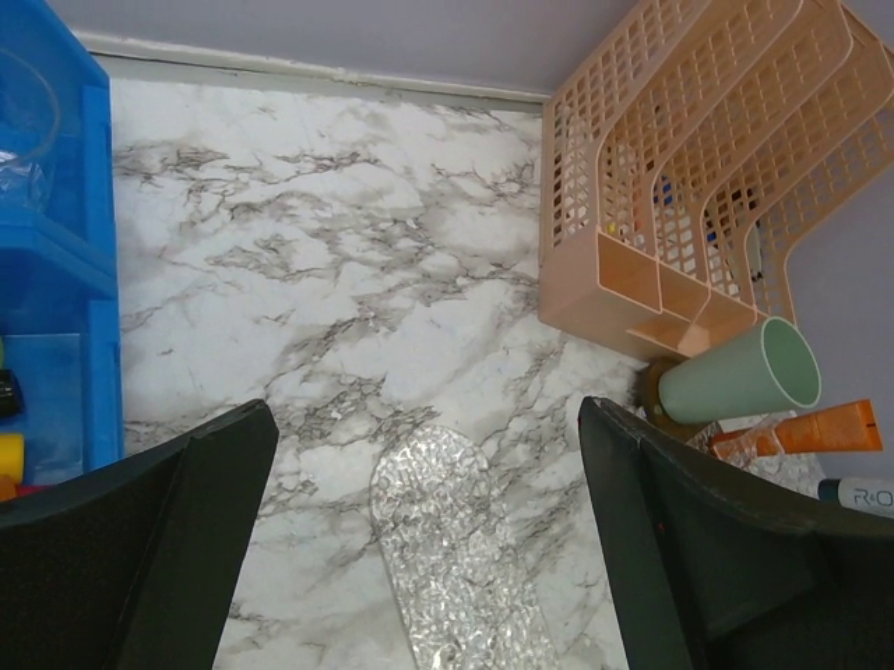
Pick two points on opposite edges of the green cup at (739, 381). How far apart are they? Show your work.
Real size ≈ 7.4 cm
Opposite edges: (733, 338), (744, 415)
Size in the image = √((744 − 733)² + (415 − 338)²) = 78 px
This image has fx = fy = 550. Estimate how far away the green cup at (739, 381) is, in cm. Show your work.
Depth = focal length × real size ÷ size in the image = 550 × 7.4 ÷ 78 = 52.2 cm
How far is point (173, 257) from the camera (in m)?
0.401
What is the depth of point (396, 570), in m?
0.402
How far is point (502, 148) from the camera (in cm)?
63.3
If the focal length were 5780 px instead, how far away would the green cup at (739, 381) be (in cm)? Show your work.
Depth = focal length × real size ÷ size in the image = 5780 × 7.4 ÷ 78 = 548.4 cm
